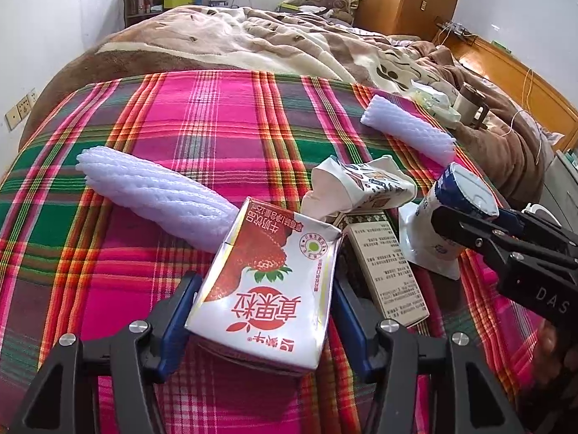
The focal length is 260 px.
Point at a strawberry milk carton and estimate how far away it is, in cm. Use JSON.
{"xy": [259, 311], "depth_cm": 9.1}
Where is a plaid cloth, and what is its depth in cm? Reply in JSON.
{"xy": [59, 260], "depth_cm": 12.1}
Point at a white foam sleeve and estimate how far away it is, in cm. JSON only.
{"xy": [187, 209], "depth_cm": 12.7}
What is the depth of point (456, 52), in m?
1.218
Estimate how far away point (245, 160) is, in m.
0.194
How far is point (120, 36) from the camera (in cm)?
44.4
